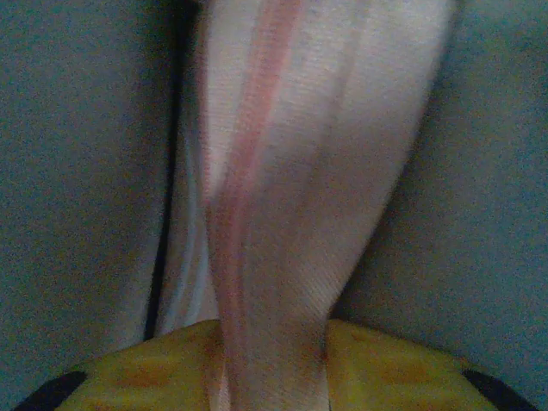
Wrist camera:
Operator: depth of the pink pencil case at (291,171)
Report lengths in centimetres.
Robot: About 7.5 centimetres.
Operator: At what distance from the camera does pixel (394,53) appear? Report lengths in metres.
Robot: About 0.070 metres.
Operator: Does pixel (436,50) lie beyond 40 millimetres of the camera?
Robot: Yes.
